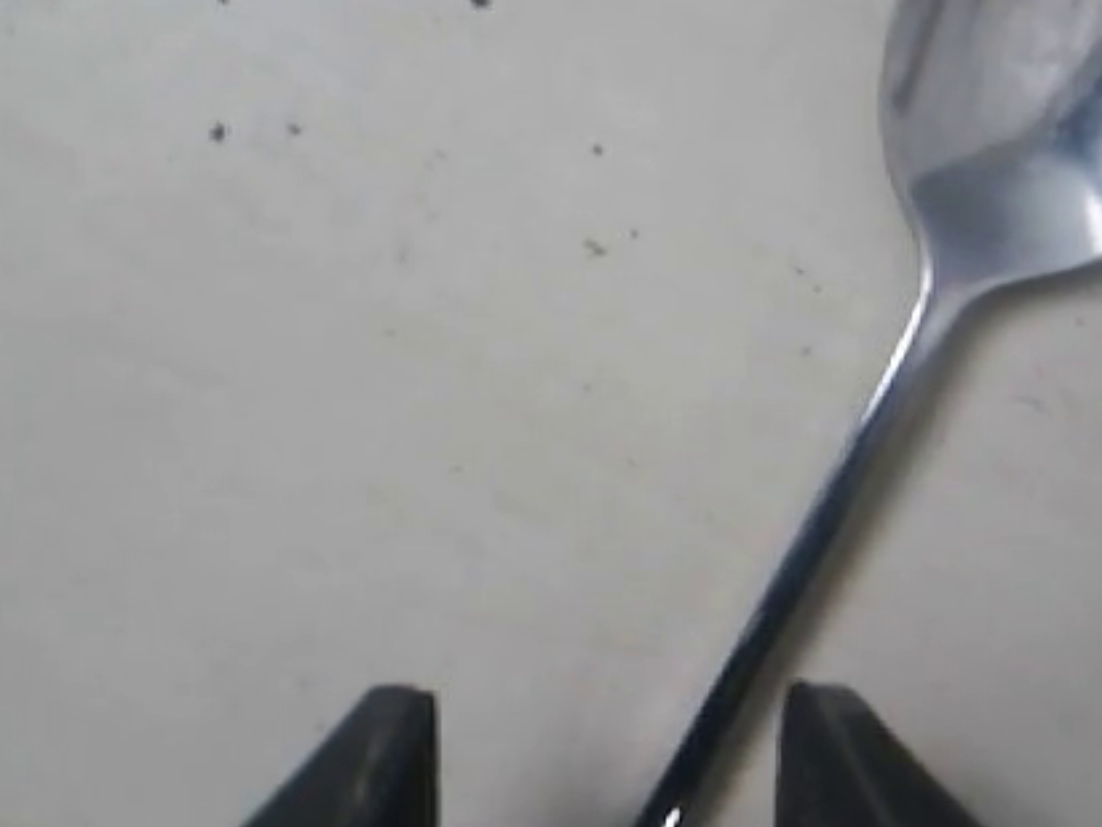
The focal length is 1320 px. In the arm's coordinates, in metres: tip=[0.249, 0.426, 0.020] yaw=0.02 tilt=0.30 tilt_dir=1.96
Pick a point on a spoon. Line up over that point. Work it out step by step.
Spoon: pixel (838, 512)
Going straight down, the gripper lands at: (637, 697)
Error right in the picture ≈ 0.022 m
Error up in the picture ≈ 0.022 m
Picture right, in the arm's axes = (cos(yaw), sin(yaw)) = (cos(0.02), sin(0.02)) = (1.000, 0.020)
Picture up, in the arm's axes = (-sin(yaw), cos(yaw)) = (-0.020, 1.000)
Move = error right · picture right + error up · picture up = 0.022 · (1.000, 0.020) + 0.022 · (-0.020, 1.000) = (0.022, 0.022) m
Target = tip + move = (0.249, 0.426) + (0.022, 0.022) = (0.271, 0.448) m
Length of the move = √(0.022² + 0.022²) = 0.031 m
Already lined up (within 0.02 m)? 0.031 ≥ 0.02, so no
